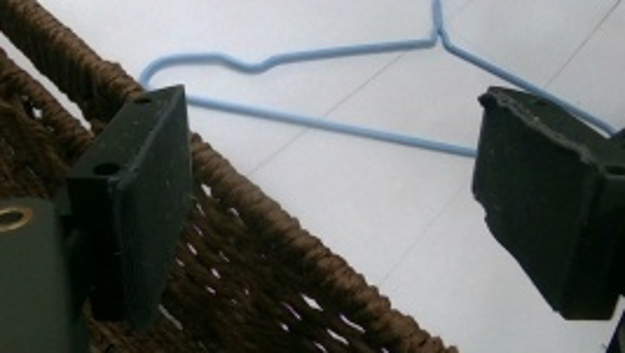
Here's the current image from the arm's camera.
Of the two, the spot at <24, 17> and the spot at <282, 267>, the farther is the spot at <24, 17>.
The spot at <31, 36> has a depth from the camera of 16.9 cm.
Taking depth into account, the spot at <24, 17> and the spot at <76, 141> are 5.1 cm apart.
